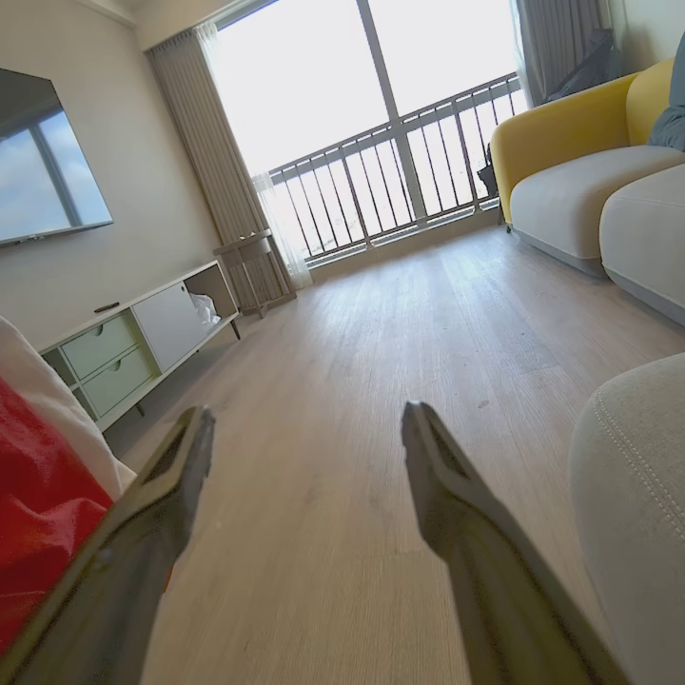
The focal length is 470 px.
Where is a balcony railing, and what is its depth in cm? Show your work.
Position in the image: (362, 191)
Edges: (387, 124), (426, 227)
Apparent size = sqrt((426 - 387)^2 + (227 - 124)^2) = 110 px
Physical size ≈ 75.5 cm
Depth = focal length * physical size / apparent size = 470 * 75.5 / 110 = 322.6 cm
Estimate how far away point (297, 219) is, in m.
3.559
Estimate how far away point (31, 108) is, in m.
2.000
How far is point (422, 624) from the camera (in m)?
0.683
